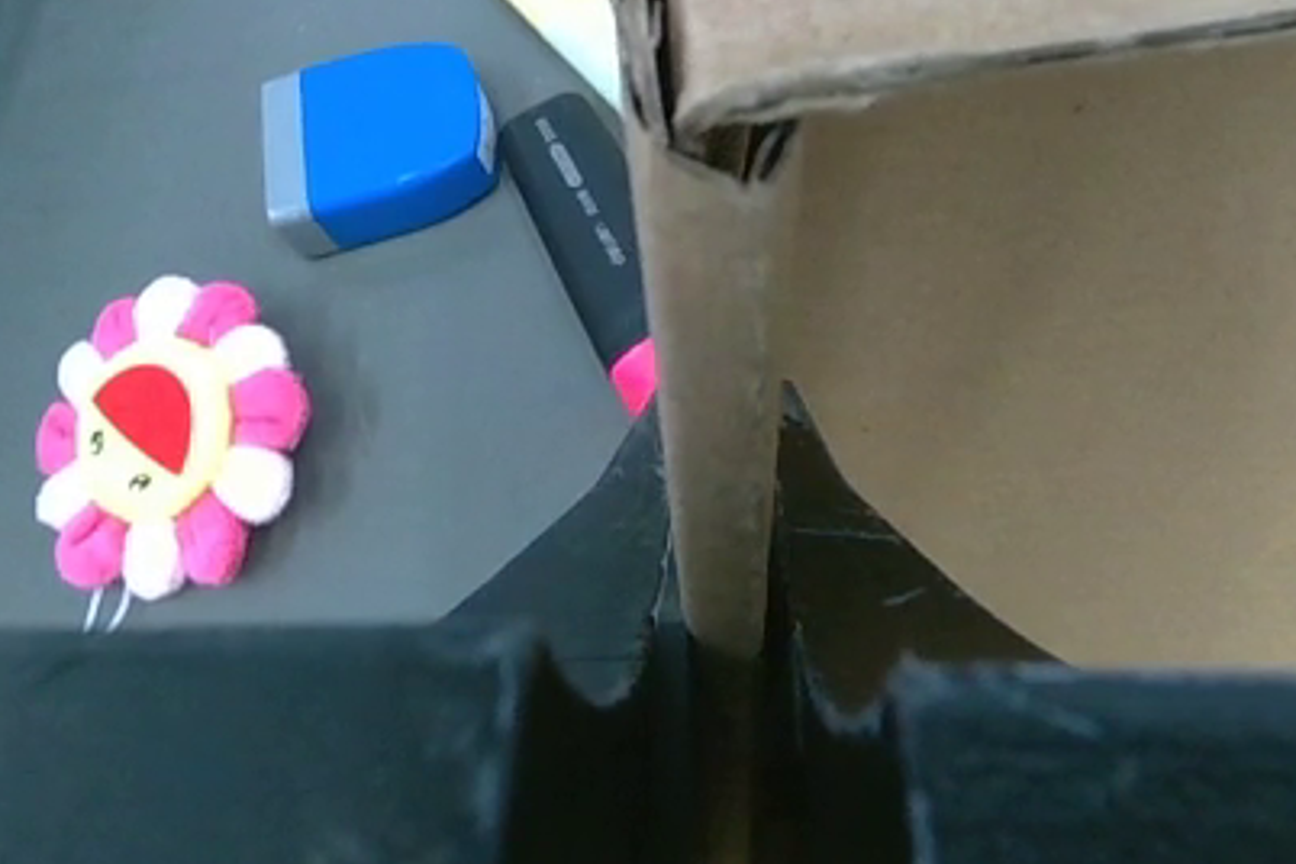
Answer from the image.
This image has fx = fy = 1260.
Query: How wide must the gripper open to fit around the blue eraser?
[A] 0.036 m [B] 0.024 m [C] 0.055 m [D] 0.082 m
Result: [C]
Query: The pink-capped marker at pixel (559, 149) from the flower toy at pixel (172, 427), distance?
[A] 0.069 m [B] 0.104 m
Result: [B]
